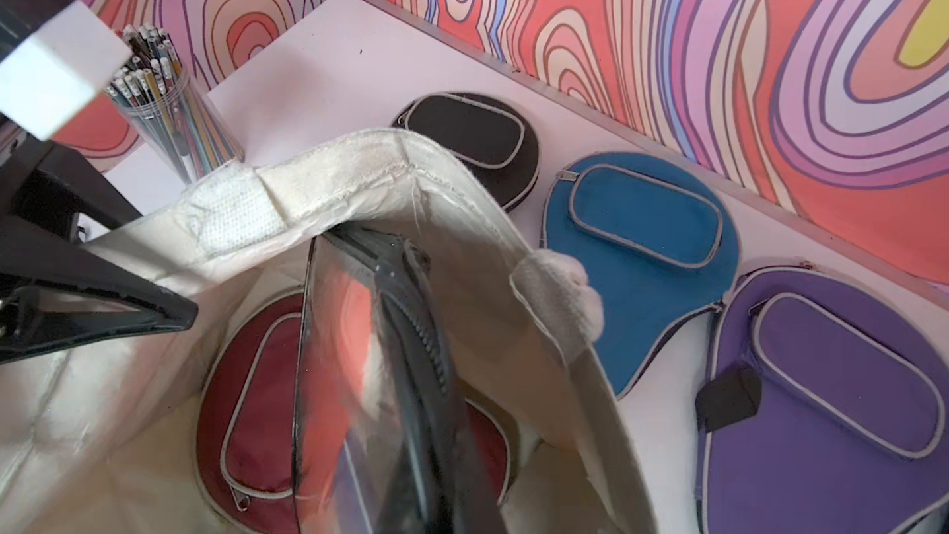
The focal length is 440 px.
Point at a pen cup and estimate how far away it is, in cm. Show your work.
Pixel: (176, 131)
Endpoints: (132, 125), (192, 87)
Span in the image = √((192 − 132)² + (125 − 87)²) = 71 px
Real span ≈ 7.5 cm
Depth = focal length × real span ÷ span in the image = 440 × 7.5 ÷ 71 = 46.5 cm
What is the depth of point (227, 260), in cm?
21.6
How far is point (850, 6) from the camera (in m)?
0.386
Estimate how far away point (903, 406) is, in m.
0.385
